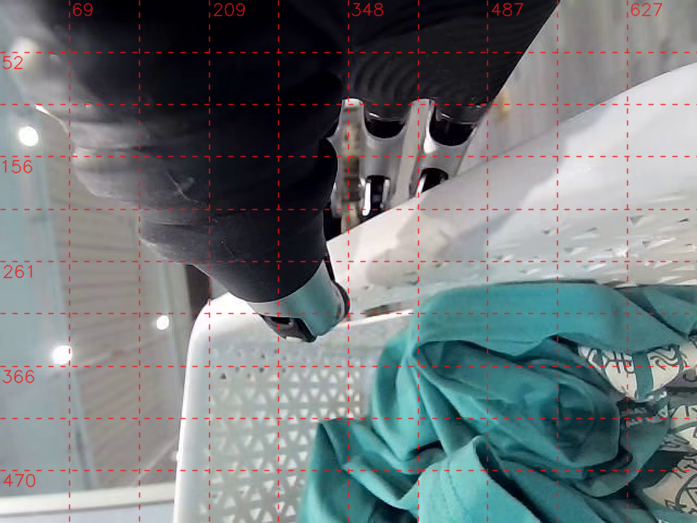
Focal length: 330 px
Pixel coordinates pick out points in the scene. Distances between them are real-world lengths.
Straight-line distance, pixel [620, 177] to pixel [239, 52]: 7.8 centimetres.
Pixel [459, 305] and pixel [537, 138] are 7.2 centimetres apart.
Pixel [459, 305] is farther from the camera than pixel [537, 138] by 5.5 centimetres.
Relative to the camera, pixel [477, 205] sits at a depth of 9.0 centimetres.
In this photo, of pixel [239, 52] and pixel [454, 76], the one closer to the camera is pixel [239, 52].
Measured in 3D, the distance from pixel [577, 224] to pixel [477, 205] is 2.4 centimetres.
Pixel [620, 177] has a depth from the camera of 7.0 centimetres.
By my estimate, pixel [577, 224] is 8.1 centimetres from the camera.
